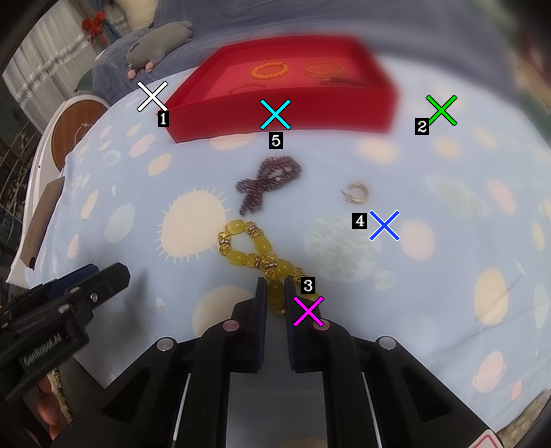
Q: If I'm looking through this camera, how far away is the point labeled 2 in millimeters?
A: 186
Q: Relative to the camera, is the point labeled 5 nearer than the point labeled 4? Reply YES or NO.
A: NO
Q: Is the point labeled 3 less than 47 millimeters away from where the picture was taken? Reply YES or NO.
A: NO
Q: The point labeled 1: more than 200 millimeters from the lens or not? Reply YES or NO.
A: YES
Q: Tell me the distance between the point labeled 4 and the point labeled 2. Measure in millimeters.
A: 221
